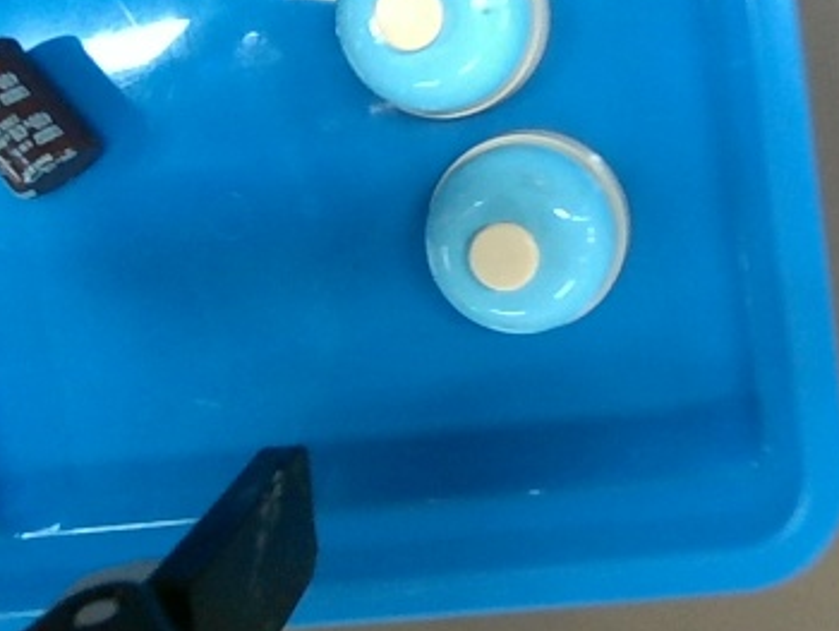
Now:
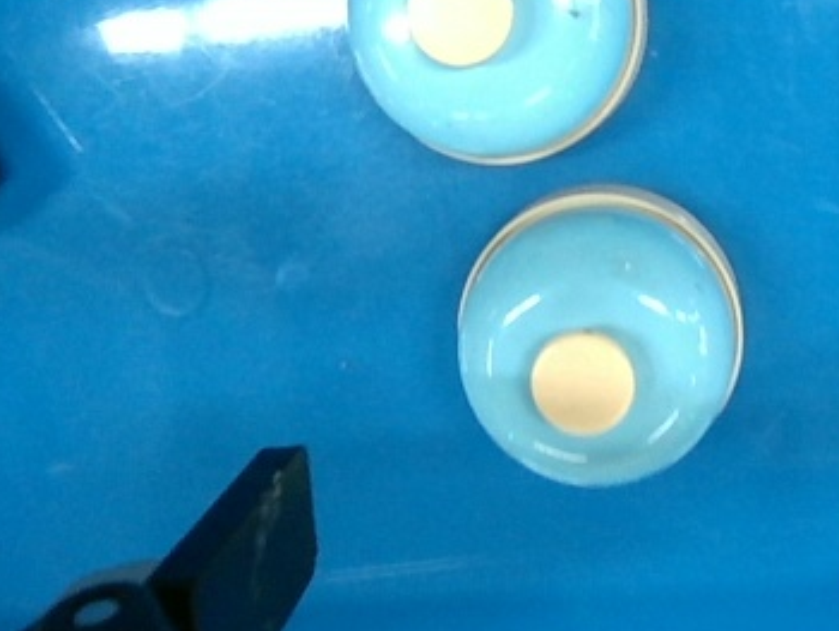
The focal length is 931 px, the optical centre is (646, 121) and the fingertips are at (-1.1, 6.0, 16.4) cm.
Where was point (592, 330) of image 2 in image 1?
[509, 222]
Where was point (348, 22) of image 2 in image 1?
[338, 26]
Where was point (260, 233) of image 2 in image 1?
[284, 177]
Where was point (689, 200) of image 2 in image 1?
[586, 138]
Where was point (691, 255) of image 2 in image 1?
[584, 175]
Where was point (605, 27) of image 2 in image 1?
[512, 19]
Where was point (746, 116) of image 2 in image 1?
[622, 77]
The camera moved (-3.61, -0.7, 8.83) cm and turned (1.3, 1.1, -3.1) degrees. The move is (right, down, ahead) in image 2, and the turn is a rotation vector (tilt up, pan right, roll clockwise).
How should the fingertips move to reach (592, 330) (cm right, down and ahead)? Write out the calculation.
In image 1: (509, 222)
Lens distortion: small
With the camera's turn undone = (509, 222) rotated by (-1.3, -1.1, 3.1) degrees = (484, 236)
Disparity in x = 484 - 592 = -108 px
Pixels from centre = 484 - 646 = -162 px
Depth = (focal length * move right - pixels from centre * move ahead) / disparity = (931 * (-3.61) - (-162) * 8.83) / (-108) = (-3360.91 - (-1430.46)) / (-108) = -1930.45 / (-108) = 17.9 cm
Right of the camera = (x - centre x) * depth / focal length = (592 - 646) * 17.9 / 931 = -1.0 cm
Down from the camera = (y - centre y) * depth / focal length = (330 - 121) * 17.9 / 931 = 4.0 cm
From the fingertips = (right, down, depth) - fingertips = (-1.0, 4.0, 17.9) - (-1.1, 6.0, 16.4) = (0.1, -2.0, 1.5) cm
Between the fingers? no
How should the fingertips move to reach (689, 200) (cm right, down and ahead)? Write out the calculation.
In image 1: (586, 138)
Lens distortion: small
With the camera's turn undone = (586, 138) rotated by (-1.3, -1.1, 3.1) degrees = (567, 155)
Disparity in x = 567 - 689 = -122 px
Pixels from centre = 567 - 646 = -79 px
Depth = (focal length * move right - pixels from centre * move ahead) / disparity = (931 * (-3.61) - (-79) * 8.83) / (-122) = (-3360.91 - (-697.57)) / (-122) = -2663.34 / (-122) = 21.8 cm
Right of the camera = (x - centre x) * depth / focal length = (689 - 646) * 21.8 / 931 = 1.0 cm
Down from the camera = (y - centre y) * depth / focal length = (200 - 121) * 21.8 / 931 = 1.8 cm
From the fingertips = (right, down, depth) - fingertips = (1.0, 1.8, 21.8) - (-1.1, 6.0, 16.4) = (2.1, -4.2, 5.4) cm
Between the fingers? no
